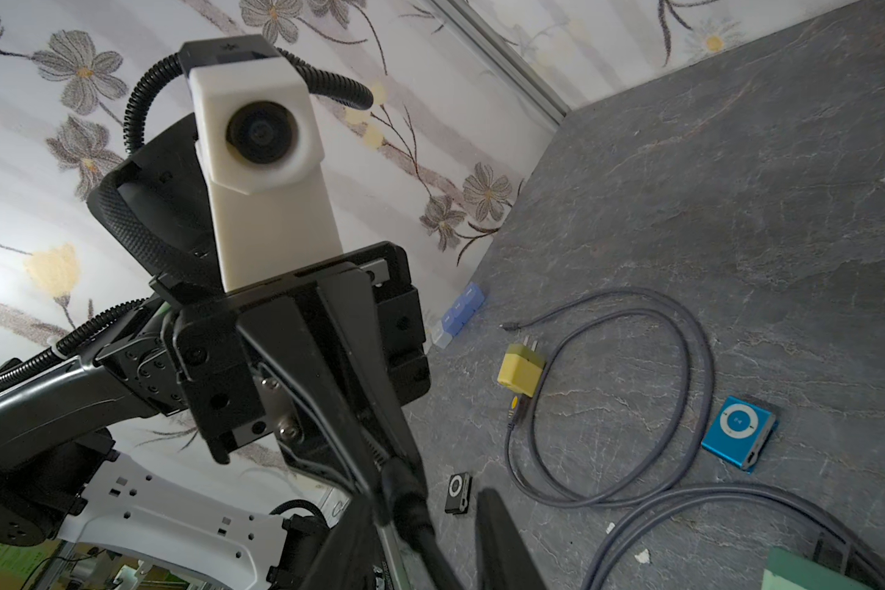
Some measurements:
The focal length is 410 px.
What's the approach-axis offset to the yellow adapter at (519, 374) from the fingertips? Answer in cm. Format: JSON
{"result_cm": 30.7}
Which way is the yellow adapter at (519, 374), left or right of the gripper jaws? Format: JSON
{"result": "right"}
